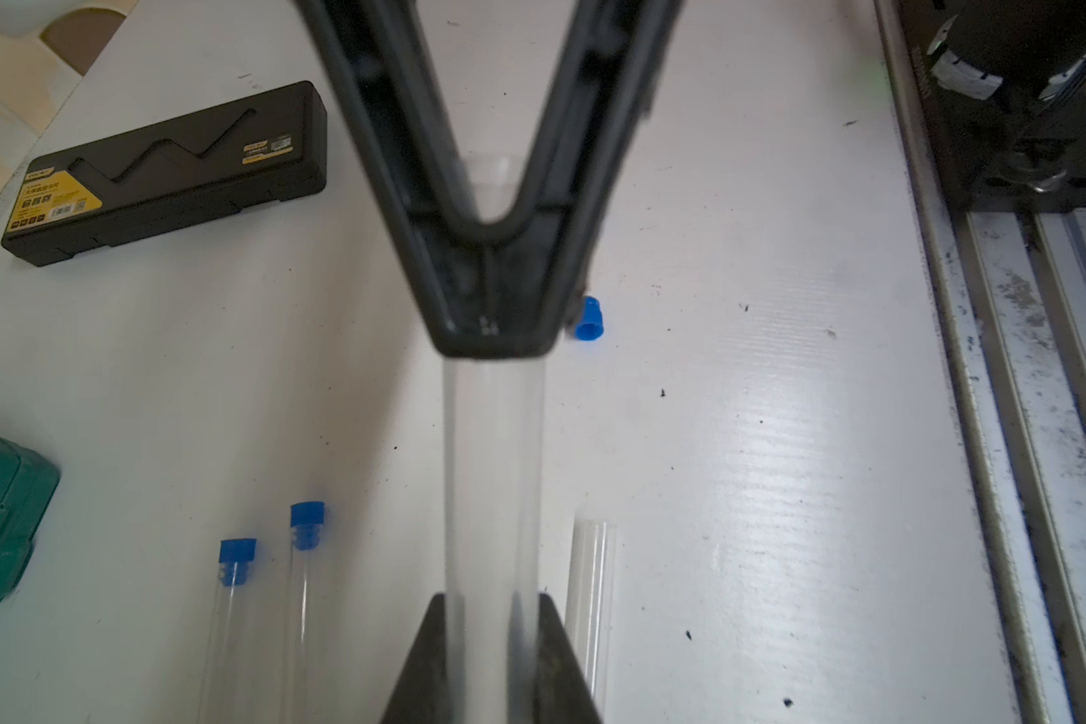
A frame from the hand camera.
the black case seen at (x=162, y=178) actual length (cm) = 24.3
